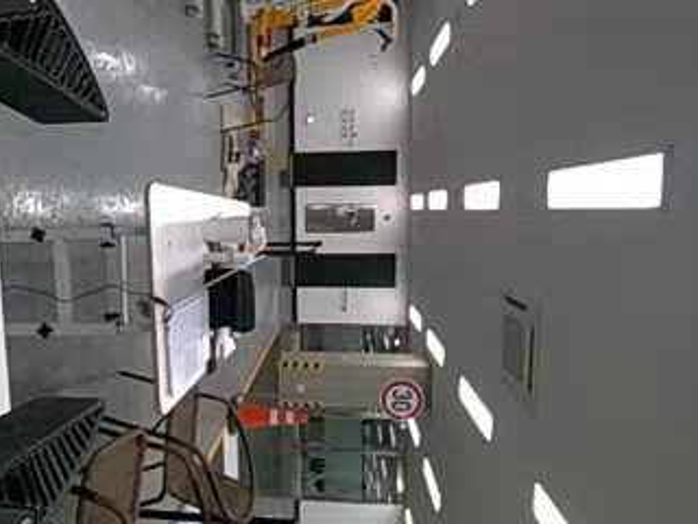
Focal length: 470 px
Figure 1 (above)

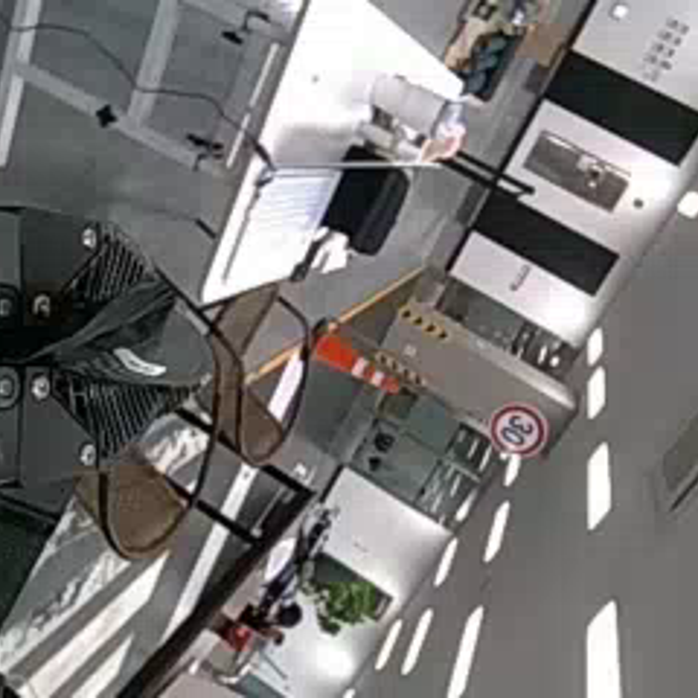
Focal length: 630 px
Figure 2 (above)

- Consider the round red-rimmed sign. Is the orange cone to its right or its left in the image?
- left
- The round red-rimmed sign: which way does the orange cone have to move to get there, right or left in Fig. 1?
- right
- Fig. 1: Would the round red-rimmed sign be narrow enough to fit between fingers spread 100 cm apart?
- yes
